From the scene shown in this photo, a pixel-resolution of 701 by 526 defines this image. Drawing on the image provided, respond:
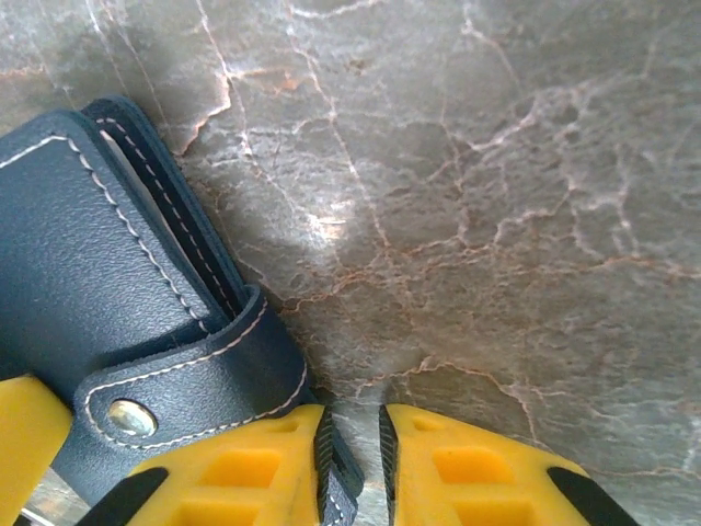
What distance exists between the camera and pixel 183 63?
2.66 inches

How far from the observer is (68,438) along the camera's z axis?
100 mm

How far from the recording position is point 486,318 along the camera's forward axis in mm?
70

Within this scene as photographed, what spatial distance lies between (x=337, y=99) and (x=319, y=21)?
1.0cm

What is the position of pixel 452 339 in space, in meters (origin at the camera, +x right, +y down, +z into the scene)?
(0.017, 0.014, 0.075)

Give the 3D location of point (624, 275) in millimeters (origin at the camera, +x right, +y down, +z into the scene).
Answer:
(37, 2, 58)

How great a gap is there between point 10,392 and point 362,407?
0.230 feet

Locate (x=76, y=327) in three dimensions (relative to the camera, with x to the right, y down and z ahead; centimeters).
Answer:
(-5.3, 1.3, 8.1)

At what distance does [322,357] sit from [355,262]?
2.7 centimetres

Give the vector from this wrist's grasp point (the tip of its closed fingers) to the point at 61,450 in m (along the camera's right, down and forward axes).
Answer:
(-0.072, 0.012, 0.011)

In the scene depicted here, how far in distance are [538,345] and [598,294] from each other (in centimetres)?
1.3

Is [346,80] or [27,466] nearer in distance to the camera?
[346,80]

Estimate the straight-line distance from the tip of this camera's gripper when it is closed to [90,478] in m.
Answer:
0.072

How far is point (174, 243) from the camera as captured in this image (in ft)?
0.236

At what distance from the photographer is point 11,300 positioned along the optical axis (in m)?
0.081

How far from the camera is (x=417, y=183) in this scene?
63 mm

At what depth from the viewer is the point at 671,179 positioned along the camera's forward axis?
0.165 feet

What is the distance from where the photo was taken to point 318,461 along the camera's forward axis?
80 mm

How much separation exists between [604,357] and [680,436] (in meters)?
0.018

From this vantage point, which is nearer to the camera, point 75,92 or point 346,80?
point 346,80

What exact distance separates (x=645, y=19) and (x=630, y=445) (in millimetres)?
65

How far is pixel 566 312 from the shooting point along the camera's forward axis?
64 millimetres

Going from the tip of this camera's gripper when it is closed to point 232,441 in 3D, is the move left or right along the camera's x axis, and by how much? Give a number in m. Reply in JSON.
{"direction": "left", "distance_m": 0.021}

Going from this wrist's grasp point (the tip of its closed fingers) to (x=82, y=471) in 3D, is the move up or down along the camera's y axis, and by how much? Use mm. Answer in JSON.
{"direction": "down", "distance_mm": 19}
